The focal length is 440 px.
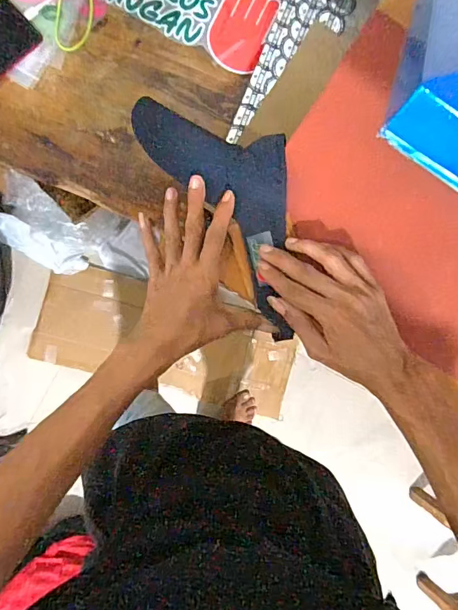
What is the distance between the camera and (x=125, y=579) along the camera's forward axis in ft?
1.276

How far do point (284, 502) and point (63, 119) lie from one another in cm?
56.0

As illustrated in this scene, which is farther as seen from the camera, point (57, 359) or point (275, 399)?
point (275, 399)

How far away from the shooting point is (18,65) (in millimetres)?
581

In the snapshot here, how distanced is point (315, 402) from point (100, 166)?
1026mm

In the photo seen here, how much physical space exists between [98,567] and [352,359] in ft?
0.924

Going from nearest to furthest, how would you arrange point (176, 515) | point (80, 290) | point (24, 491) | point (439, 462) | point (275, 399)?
point (24, 491) → point (439, 462) → point (176, 515) → point (80, 290) → point (275, 399)

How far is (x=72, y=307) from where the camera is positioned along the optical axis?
4.103 ft

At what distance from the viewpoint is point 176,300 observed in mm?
422

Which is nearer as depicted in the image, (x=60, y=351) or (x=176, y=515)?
(x=176, y=515)

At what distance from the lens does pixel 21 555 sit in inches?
12.57

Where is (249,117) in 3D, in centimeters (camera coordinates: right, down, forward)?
(2.8, -25.3, 58.0)

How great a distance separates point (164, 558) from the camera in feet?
1.371

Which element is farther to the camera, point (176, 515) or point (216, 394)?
point (216, 394)

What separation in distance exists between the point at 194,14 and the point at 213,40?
4.8cm

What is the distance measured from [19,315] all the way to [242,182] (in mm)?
1085

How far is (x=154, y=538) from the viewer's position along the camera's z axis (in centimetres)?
42.6

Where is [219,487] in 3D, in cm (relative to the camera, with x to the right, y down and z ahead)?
(-1.1, 19.8, 49.4)

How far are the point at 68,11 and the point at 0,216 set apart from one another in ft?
2.361

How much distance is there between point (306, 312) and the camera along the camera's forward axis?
40.1cm

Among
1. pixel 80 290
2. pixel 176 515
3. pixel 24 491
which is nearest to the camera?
pixel 24 491

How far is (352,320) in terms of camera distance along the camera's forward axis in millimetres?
388

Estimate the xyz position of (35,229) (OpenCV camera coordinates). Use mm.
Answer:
(-507, -200, 1136)
